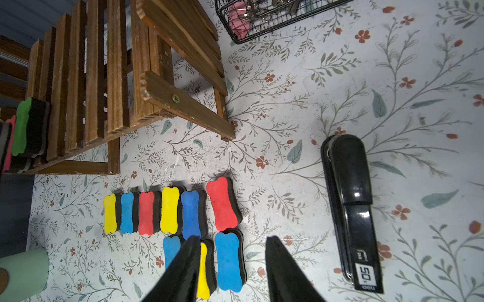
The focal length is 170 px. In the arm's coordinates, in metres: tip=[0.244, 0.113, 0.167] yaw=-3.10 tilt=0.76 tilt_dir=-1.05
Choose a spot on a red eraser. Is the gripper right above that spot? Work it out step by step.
Red eraser: at (227, 213)
Going straight down, the gripper lands at: (281, 208)
Offset right in the picture ≈ -0.074 m
Offset up in the picture ≈ -0.008 m
Picture right, in the arm's axes = (cos(yaw), sin(yaw)) = (cos(-3.10), sin(-3.10)) = (-0.999, -0.042)
Picture up, in the arm's axes = (-sin(yaw), cos(yaw)) = (0.042, -0.999)
Move = offset right × picture right + offset up × picture up = -0.074 × (-0.999, -0.042) + (-0.008) × (0.042, -0.999) = (0.074, 0.011) m
Goal = tip + move = (0.244, 0.113) + (0.074, 0.011) = (0.318, 0.124) m
Length of the move = √(0.074² + 0.011²) = 0.075 m
Lined up (within 0.02 m)? 0.075 ≥ 0.02, so no
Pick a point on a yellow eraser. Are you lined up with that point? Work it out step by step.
Yellow eraser: at (170, 222)
Going straight down, the gripper lands at: (281, 208)
Offset right in the picture ≈ -0.183 m
Offset up in the picture ≈ -0.029 m
Picture right, in the arm's axes = (cos(yaw), sin(yaw)) = (cos(-3.10), sin(-3.10)) = (-0.999, -0.042)
Picture up, in the arm's axes = (-sin(yaw), cos(yaw)) = (0.042, -0.999)
Move = offset right × picture right + offset up × picture up = -0.183 × (-0.999, -0.042) + (-0.029) × (0.042, -0.999) = (0.182, 0.037) m
Goal = tip + move = (0.244, 0.113) + (0.182, 0.037) = (0.426, 0.150) m
Length of the move = √(0.182² + 0.037²) = 0.186 m
Lined up (within 0.02 m)? 0.186 ≥ 0.02, so no
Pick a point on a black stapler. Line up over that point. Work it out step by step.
Black stapler: at (345, 165)
Going straight down, the gripper lands at: (281, 208)
Offset right in the picture ≈ 0.074 m
Offset up in the picture ≈ 0.049 m
Picture right, in the arm's axes = (cos(yaw), sin(yaw)) = (cos(-3.10), sin(-3.10)) = (-0.999, -0.042)
Picture up, in the arm's axes = (-sin(yaw), cos(yaw)) = (0.042, -0.999)
Move = offset right × picture right + offset up × picture up = 0.074 × (-0.999, -0.042) + 0.049 × (0.042, -0.999) = (-0.072, -0.052) m
Goal = tip + move = (0.244, 0.113) + (-0.072, -0.052) = (0.172, 0.061) m
Length of the move = √((-0.072)² + (-0.052)²) = 0.089 m
Lined up before the move (within 0.02 m)? 0.089 ≥ 0.02, so no
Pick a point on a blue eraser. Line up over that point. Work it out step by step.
Blue eraser: at (130, 198)
Going straight down, the gripper lands at: (281, 208)
Offset right in the picture ≈ -0.292 m
Offset up in the picture ≈ 0.004 m
Picture right, in the arm's axes = (cos(yaw), sin(yaw)) = (cos(-3.10), sin(-3.10)) = (-0.999, -0.042)
Picture up, in the arm's axes = (-sin(yaw), cos(yaw)) = (0.042, -0.999)
Move = offset right × picture right + offset up × picture up = -0.292 × (-0.999, -0.042) + 0.004 × (0.042, -0.999) = (0.292, 0.008) m
Goal = tip + move = (0.244, 0.113) + (0.292, 0.008) = (0.536, 0.121) m
Length of the move = √(0.292² + 0.008²) = 0.292 m
Lined up before the move (within 0.02 m)? 0.292 ≥ 0.02, so no
